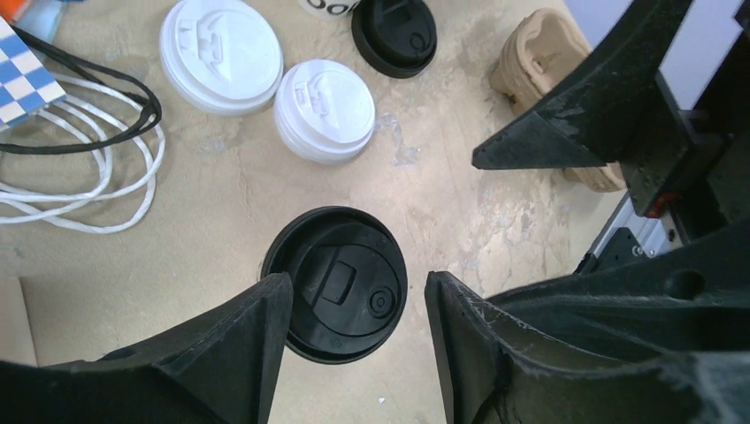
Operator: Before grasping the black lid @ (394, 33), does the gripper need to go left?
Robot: No.
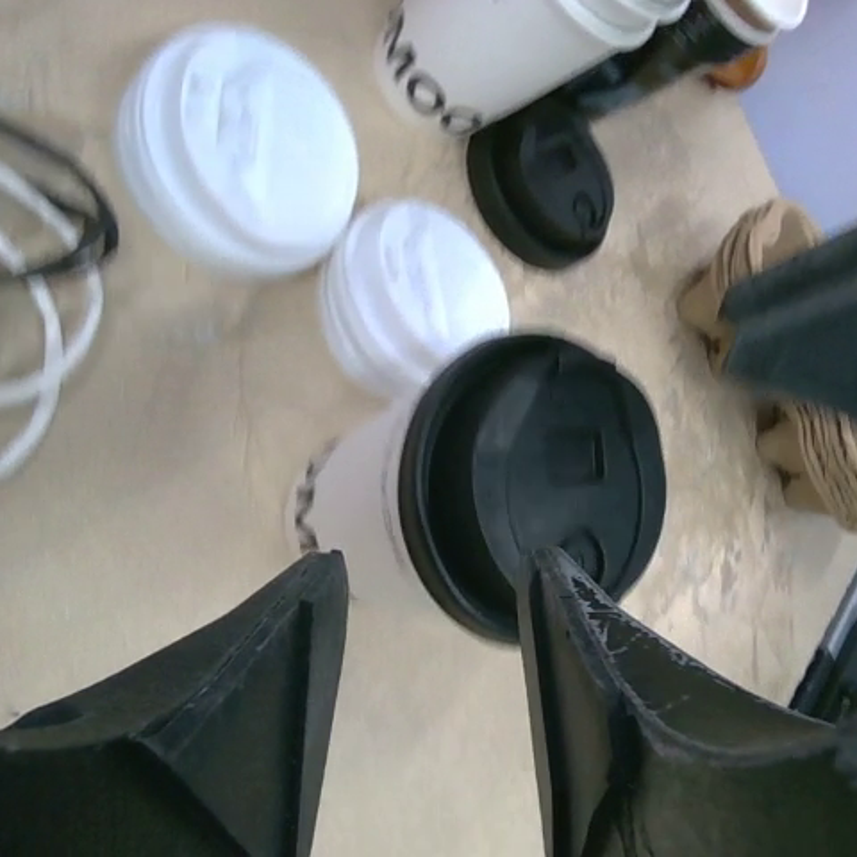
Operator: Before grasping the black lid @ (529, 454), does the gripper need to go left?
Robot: No.
